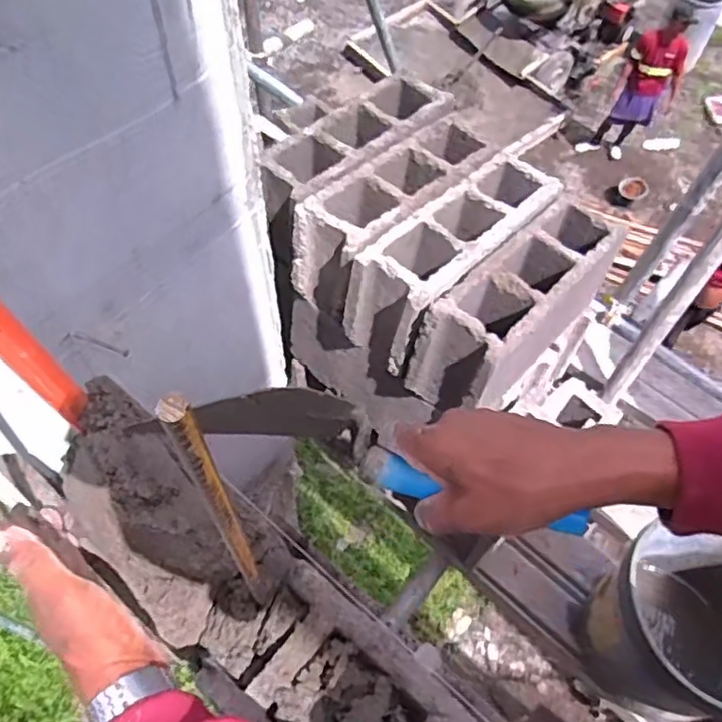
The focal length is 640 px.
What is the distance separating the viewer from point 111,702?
0.36 meters

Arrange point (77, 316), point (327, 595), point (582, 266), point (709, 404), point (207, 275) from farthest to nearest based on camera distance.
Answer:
1. point (709, 404)
2. point (582, 266)
3. point (207, 275)
4. point (77, 316)
5. point (327, 595)

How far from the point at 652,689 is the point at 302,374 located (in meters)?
0.87

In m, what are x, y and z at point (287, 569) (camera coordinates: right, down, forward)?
(-0.060, 0.170, 0.522)

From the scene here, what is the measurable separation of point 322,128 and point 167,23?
0.67 meters

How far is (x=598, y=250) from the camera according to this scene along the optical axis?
1056 mm

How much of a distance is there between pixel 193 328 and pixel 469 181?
1.896 feet

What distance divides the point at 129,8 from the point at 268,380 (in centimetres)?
64.7

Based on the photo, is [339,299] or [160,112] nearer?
[160,112]

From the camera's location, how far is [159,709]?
361mm

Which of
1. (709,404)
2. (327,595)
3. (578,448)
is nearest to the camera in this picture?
(578,448)

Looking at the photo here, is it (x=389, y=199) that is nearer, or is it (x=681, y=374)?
(x=389, y=199)

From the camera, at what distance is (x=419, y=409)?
3.525ft

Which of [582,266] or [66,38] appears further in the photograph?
[582,266]

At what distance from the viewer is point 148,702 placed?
1.185 feet

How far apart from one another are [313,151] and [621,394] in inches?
39.19

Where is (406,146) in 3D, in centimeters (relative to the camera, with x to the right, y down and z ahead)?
(8.0, -38.0, 115.2)

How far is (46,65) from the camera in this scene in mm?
443

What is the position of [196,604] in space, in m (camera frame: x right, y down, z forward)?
(-0.127, 0.189, 0.496)

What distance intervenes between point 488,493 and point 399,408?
0.77 m

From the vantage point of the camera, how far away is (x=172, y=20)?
1.633 ft

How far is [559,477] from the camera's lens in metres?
0.34

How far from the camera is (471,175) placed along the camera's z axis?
1.13 meters
